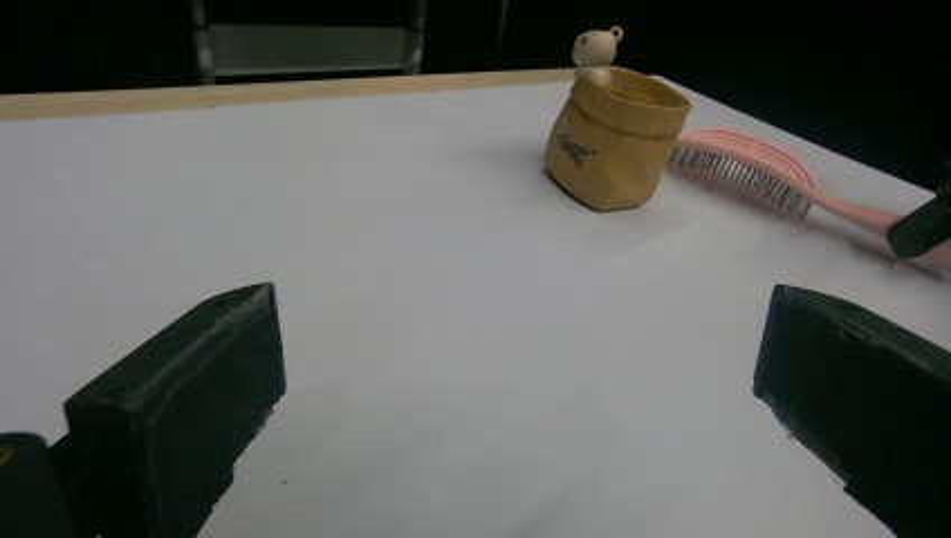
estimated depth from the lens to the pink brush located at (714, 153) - 41.0 centimeters.
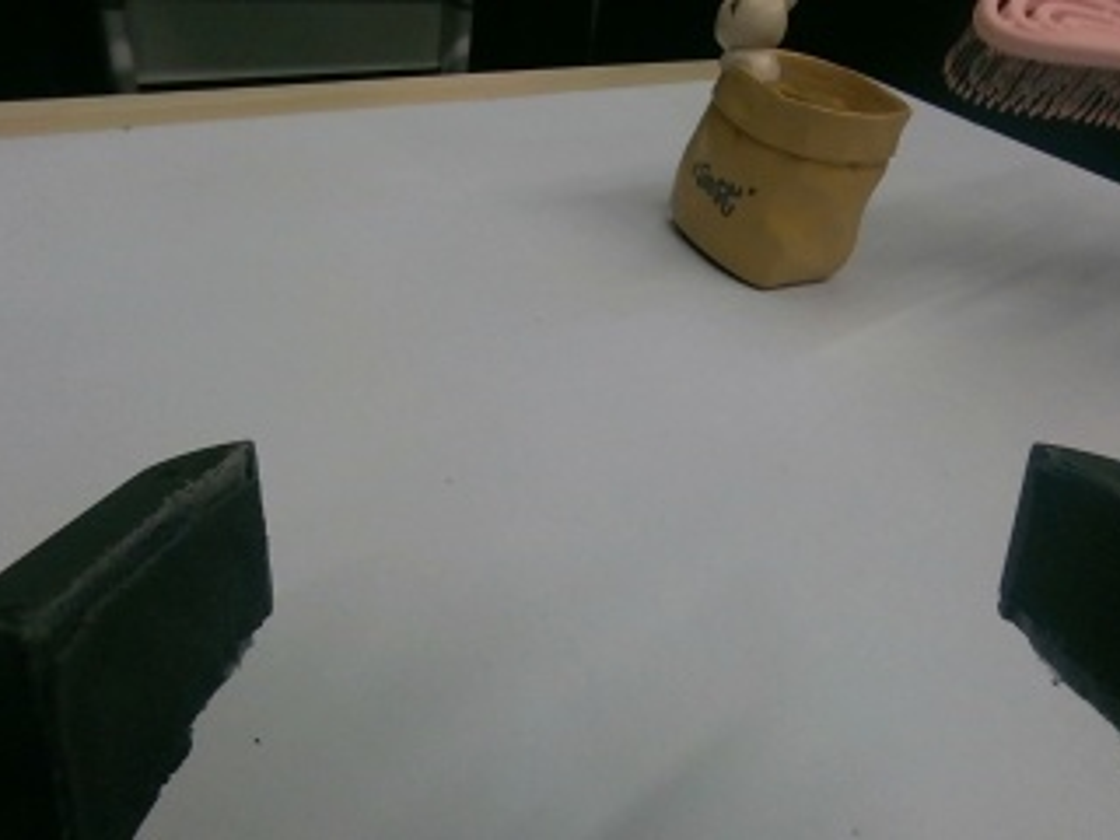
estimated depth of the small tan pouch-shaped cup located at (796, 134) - 28.3 centimeters.
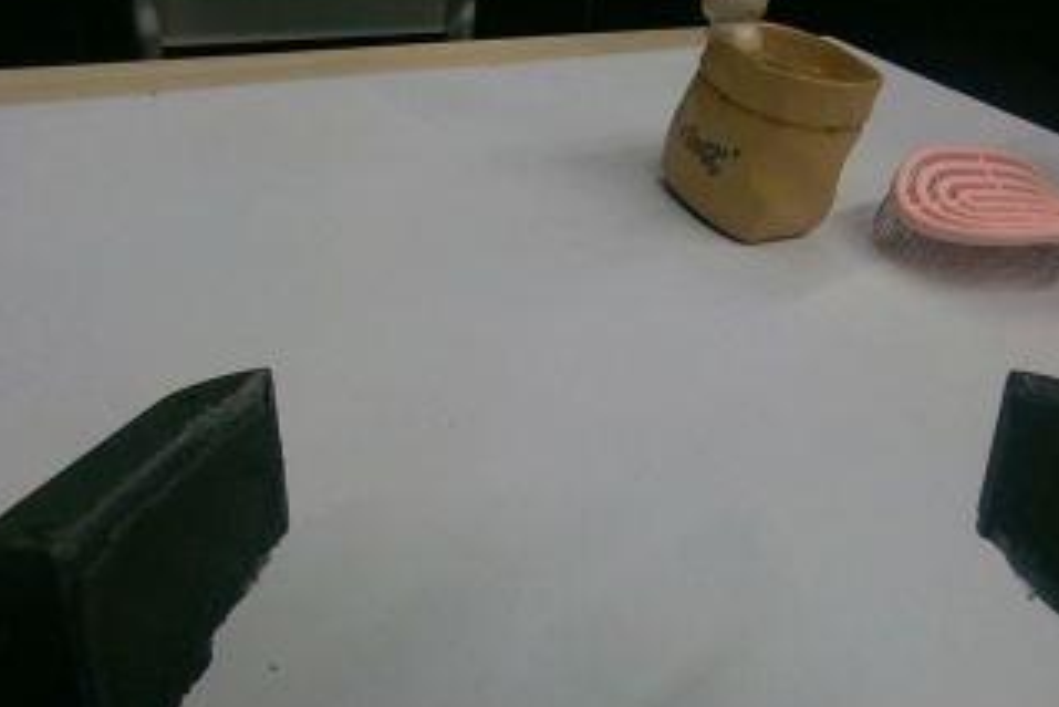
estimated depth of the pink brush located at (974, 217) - 33.4 centimeters.
